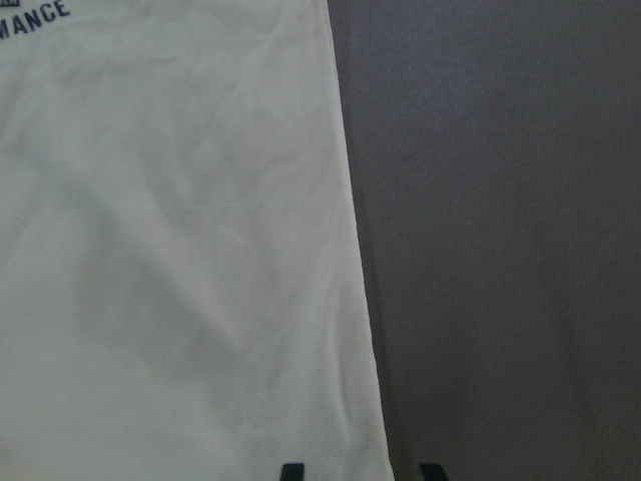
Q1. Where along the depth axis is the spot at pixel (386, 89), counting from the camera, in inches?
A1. 8.3 inches or so.

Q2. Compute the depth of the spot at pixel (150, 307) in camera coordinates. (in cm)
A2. Roughly 18.8 centimetres.

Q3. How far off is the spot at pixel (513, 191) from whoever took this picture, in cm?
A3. Roughly 20.0 centimetres from the viewpoint.

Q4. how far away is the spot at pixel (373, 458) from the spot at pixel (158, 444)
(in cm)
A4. Approximately 8.1 centimetres.

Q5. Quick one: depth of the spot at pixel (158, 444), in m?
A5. That's 0.176 metres.

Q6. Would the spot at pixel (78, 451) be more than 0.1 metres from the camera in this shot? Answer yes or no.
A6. yes

